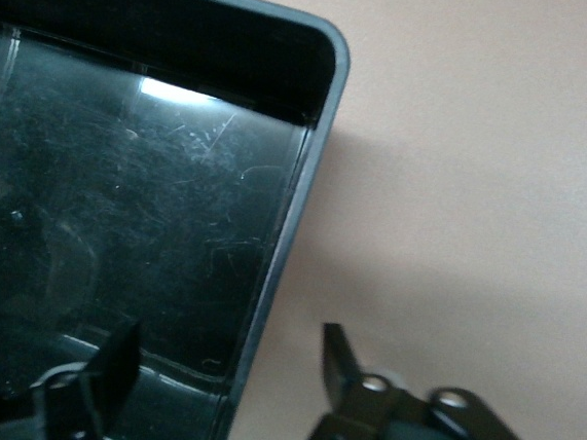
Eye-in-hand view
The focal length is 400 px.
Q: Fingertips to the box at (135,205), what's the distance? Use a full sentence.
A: The gap from the gripper tips to the box at (135,205) is around 0.111 m.
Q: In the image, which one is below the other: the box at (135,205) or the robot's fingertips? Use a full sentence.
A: The robot's fingertips appear below the box at (135,205) in the image.
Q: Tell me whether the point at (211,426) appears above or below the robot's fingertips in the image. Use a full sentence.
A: In the image, the point at (211,426) is below the robot's fingertips.
